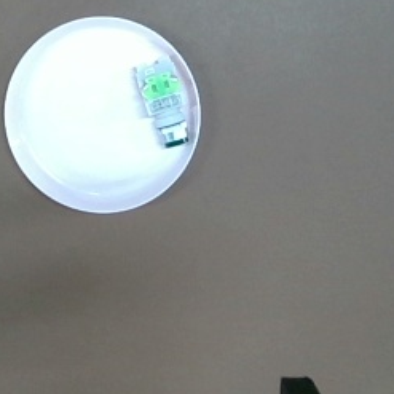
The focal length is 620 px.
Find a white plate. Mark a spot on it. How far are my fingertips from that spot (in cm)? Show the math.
Where the fingertips would meet: pixel (98, 391), depth ≈ 16.4 cm
White plate: pixel (64, 123), depth ≈ 59.6 cm
Forward = object depth − fingertip depth = 59.6 − 16.4 = 43.2 cm
Right of the fingertips ≈ -6.1 cm
Down from the fingertips ≈ -10.1 cm
Total distance = √(forward² + right² + down²) = √(43.2² + (-6.1)² + (-10.1)²) = 44.8 cm
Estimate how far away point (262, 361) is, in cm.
62.6
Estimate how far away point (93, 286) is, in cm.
62.0
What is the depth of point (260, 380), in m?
0.629
